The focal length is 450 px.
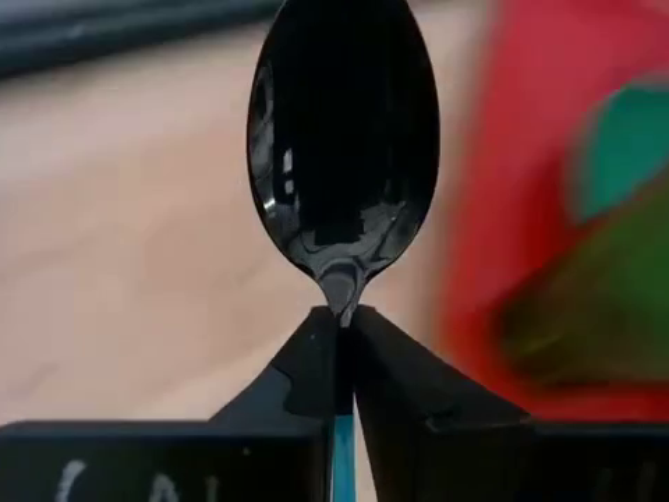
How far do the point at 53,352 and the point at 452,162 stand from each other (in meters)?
0.256

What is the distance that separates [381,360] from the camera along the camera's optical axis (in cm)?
7.7

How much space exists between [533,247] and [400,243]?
0.712ft

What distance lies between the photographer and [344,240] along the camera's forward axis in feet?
0.330

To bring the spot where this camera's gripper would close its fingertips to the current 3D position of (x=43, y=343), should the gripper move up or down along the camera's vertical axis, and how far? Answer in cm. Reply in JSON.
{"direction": "down", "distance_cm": 2.3}

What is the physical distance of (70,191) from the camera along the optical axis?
234 millimetres

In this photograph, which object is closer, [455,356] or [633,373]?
[633,373]

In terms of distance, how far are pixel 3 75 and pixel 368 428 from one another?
0.293 meters

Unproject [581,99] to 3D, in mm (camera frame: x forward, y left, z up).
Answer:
(363, -190, 117)

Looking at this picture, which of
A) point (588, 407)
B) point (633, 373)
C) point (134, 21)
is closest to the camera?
point (633, 373)

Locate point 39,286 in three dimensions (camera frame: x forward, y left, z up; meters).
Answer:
(0.210, 0.145, -0.017)

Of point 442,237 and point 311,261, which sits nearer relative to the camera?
point 311,261

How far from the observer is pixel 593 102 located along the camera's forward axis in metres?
0.364

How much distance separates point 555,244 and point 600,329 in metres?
0.119

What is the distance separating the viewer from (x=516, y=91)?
0.350 metres

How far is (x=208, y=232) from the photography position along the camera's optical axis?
0.243 meters

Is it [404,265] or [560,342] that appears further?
[404,265]

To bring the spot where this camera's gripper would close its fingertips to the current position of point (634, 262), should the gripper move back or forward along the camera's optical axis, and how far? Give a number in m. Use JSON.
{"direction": "forward", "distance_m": 0.053}

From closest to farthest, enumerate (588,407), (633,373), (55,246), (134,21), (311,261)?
(311,261) < (633,373) < (55,246) < (588,407) < (134,21)

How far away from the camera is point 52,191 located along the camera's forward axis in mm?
231

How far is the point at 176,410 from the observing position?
20.2cm

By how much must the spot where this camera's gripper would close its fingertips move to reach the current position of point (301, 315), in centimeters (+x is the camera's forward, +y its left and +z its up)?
(12.6, 1.9, -1.4)

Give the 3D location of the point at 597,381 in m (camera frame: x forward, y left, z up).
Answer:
(0.210, -0.117, -0.059)

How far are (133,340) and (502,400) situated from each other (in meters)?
0.190

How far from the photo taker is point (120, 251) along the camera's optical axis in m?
0.227

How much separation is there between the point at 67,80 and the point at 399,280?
0.766ft

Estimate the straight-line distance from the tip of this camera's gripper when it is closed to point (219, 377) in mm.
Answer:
125
